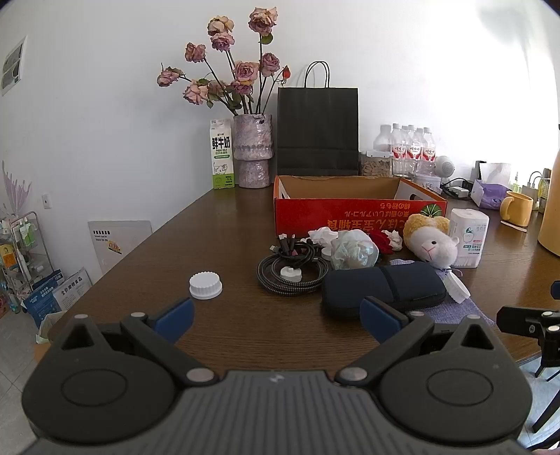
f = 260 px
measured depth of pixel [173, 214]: 104.0cm
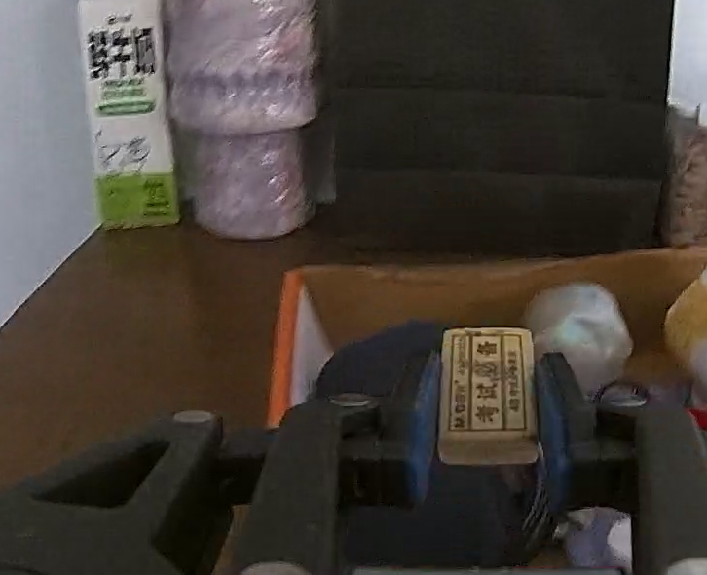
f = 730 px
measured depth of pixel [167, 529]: 7.6cm
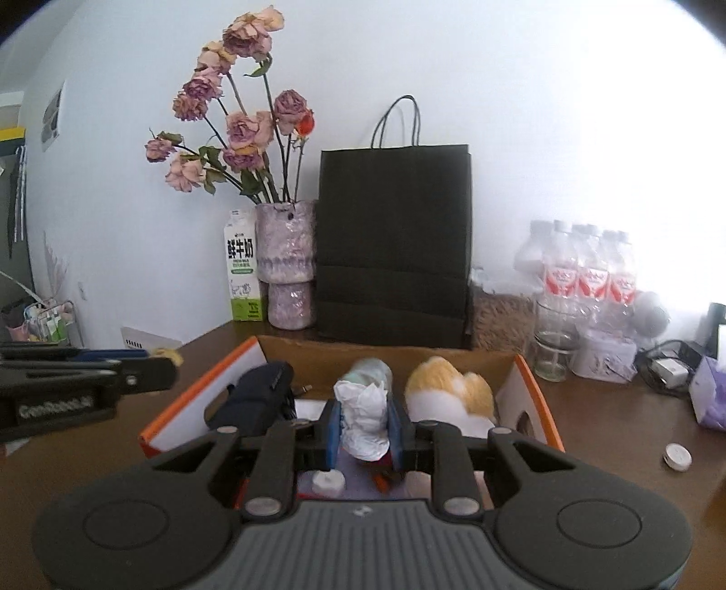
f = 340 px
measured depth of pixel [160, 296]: 93.7cm
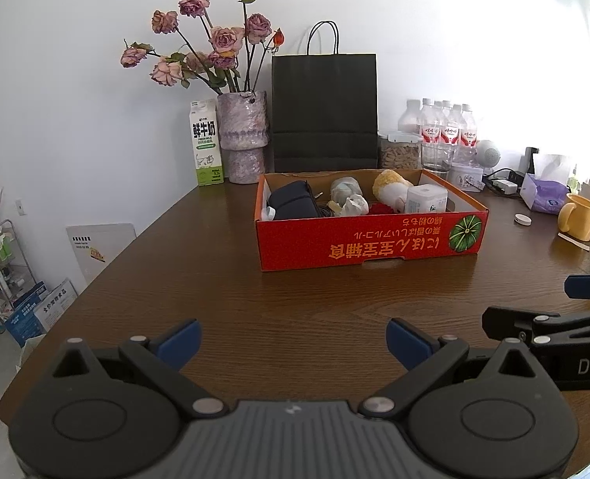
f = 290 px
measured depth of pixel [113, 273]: 38.7cm
